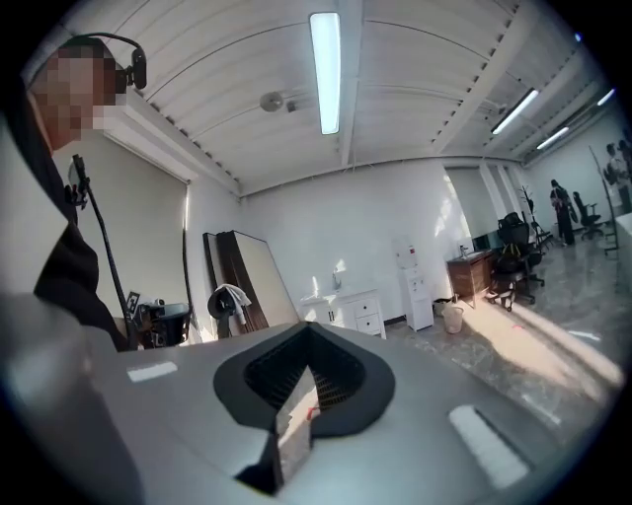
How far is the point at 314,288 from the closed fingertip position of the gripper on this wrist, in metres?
2.328

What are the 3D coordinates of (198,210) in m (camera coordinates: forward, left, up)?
(1.557, 1.388, 0.505)

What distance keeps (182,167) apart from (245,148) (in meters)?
0.885

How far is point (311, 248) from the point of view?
8.029ft

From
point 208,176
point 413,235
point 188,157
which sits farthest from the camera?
point 413,235

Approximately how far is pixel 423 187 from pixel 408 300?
81.92 inches

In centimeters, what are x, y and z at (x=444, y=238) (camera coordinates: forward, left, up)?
(216.8, -239.7, 24.0)

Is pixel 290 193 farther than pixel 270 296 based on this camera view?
Yes

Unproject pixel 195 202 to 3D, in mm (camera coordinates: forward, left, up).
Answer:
(1563, 1475, 619)

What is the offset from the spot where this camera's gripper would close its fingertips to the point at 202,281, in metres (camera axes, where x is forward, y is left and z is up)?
(1.317, 1.192, -0.280)

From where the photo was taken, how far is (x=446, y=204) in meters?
2.216

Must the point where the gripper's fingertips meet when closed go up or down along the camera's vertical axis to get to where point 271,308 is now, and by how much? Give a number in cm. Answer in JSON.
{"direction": "down", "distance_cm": 62.5}

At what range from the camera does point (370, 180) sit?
2446 mm

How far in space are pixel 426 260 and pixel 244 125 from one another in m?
3.327

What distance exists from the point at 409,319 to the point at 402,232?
139.0cm

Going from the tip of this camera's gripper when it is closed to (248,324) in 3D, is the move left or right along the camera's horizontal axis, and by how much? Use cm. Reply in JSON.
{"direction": "left", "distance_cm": 69.6}

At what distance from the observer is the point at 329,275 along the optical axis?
236.4cm

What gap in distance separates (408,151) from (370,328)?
10.269 feet

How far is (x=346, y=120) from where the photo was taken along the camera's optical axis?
1.408 m

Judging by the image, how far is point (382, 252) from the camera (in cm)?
229.7

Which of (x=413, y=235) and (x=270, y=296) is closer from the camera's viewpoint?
(x=270, y=296)

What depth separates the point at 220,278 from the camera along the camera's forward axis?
5.055 ft

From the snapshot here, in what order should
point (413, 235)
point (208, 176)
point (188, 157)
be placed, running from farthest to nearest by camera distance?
point (413, 235)
point (208, 176)
point (188, 157)

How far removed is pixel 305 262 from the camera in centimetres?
243.1

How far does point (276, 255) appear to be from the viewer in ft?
8.208

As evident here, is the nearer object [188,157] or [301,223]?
[188,157]

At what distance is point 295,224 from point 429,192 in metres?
2.573
